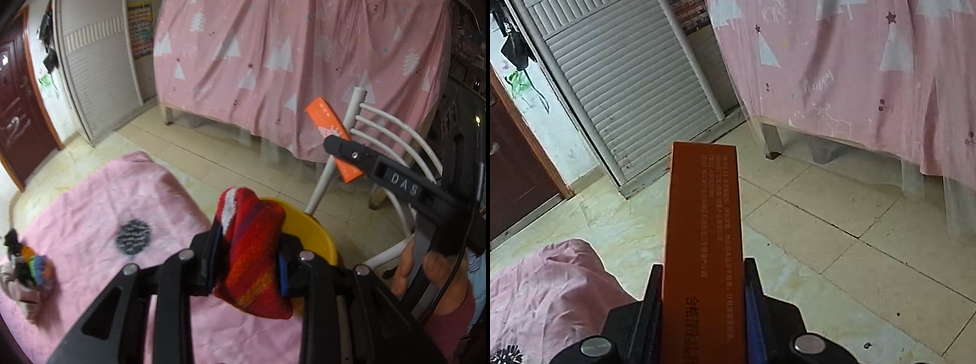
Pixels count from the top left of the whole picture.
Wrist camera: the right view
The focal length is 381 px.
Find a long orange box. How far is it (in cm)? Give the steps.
Position in the image: (704, 255)
Edges: (663, 277), (743, 277)
Size in pixels = 743 - 663 = 80 px
True size: about 2.3 cm
Depth = focal length * true size / size in pixels = 381 * 2.3 / 80 = 11.0 cm
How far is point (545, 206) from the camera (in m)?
2.641
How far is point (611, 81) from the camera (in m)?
1.998
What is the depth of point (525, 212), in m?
2.594
